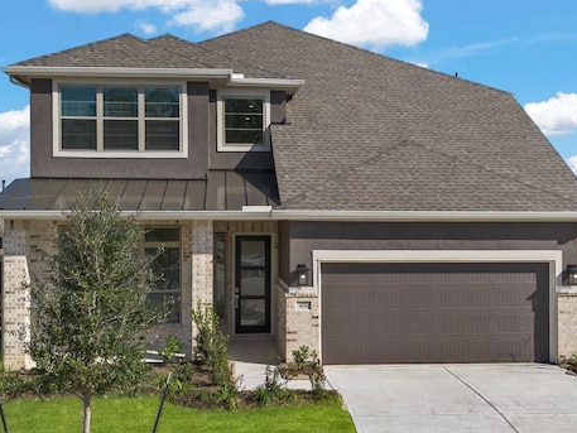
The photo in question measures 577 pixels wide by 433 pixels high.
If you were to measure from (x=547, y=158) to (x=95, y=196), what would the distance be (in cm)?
1063

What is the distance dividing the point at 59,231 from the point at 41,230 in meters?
5.73

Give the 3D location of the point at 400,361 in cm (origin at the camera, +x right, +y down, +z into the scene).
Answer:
(207, 268, 1190)

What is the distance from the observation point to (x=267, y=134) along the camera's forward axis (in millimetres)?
14361

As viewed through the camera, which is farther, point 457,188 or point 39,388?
point 457,188

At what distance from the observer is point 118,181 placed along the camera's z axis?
13.2 m

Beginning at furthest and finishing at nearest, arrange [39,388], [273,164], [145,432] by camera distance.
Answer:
[273,164] → [145,432] → [39,388]

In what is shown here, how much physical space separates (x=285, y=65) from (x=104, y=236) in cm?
1140

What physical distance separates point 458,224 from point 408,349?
249cm

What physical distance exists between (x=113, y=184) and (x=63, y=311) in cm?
686

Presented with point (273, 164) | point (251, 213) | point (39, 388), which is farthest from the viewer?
point (273, 164)

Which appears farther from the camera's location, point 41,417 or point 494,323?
point 494,323

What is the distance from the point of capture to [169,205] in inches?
468

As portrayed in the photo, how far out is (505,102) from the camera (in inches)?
670

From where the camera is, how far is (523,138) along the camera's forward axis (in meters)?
15.1

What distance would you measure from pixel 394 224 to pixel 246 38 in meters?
8.62

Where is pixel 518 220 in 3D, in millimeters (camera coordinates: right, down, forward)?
(4221, 70, 11905)

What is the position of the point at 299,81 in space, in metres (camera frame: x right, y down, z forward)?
(0.25, -2.95, 14.25)

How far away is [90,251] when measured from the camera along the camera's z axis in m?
6.51

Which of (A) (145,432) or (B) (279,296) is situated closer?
(A) (145,432)

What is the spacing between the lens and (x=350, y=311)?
11.9 meters

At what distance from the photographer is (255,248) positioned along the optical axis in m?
14.5

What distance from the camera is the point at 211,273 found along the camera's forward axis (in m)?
11.9
